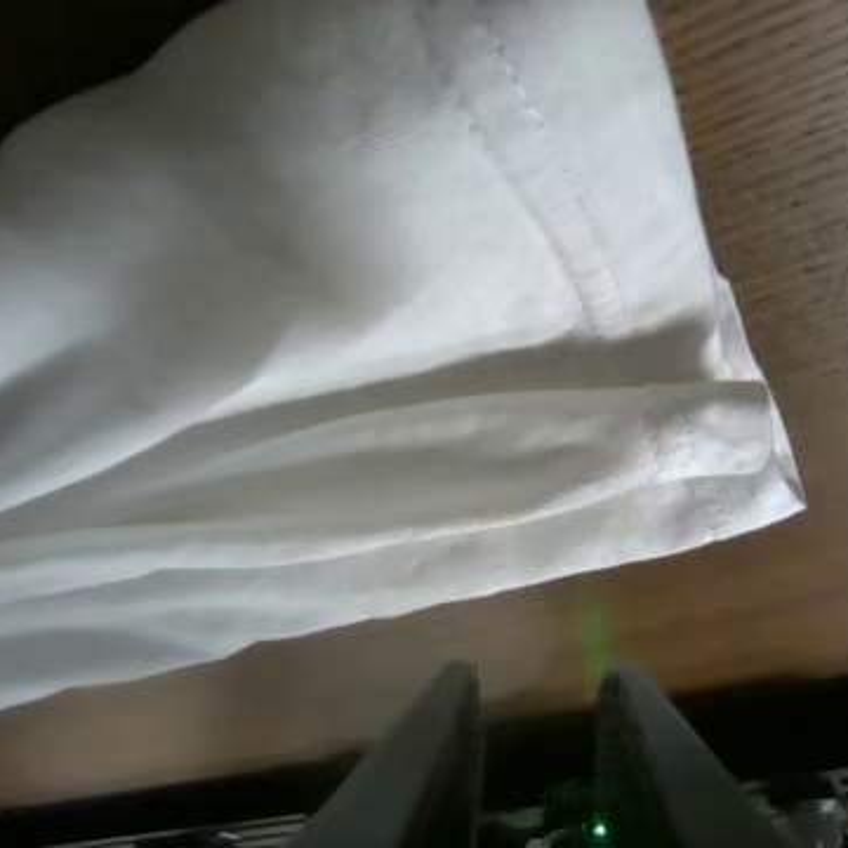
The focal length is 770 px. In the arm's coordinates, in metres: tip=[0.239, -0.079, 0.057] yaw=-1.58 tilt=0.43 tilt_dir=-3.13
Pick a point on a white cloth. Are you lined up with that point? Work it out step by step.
White cloth: at (279, 368)
Spot straight below the gripper: (535, 352)
Error right in the picture: about -0.043 m
Error up in the picture: about 0.003 m
Picture right, in the arm's axes = (cos(yaw), sin(yaw)) = (cos(-1.58), sin(-1.58)) = (-0.009, -1.000)
Picture up, in the arm's axes = (-sin(yaw), cos(yaw)) = (1.000, -0.009)
Move = error right * picture right + error up * picture up = -0.043 * (-0.009, -1.000) + 0.003 * (1.000, -0.009) = (0.003, 0.043) m
Target = tip + move = (0.239, -0.079) + (0.003, 0.043) = (0.242, -0.036) m
Length of the move = sqrt(0.003^2 + 0.043^2) = 0.043 m
Lined up (within 0.02 m)? 0.043 >= 0.02, so no
